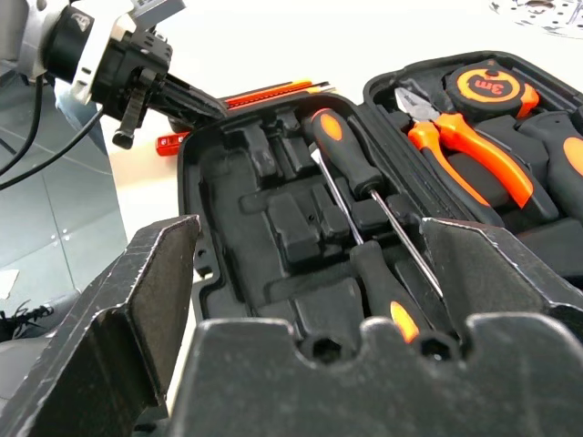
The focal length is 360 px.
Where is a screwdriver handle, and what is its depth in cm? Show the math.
Location: (334, 138)
Edges: (331, 160), (358, 142)
Apparent size = sqrt((358 - 331)^2 + (160 - 142)^2) = 32 px
Actual size: about 2.3 cm
Distance from the camera = focal length * actual size / apparent size = 360 * 2.3 / 32 = 25.9 cm
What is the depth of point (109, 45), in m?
0.232
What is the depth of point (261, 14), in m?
0.459
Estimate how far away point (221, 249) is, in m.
0.215
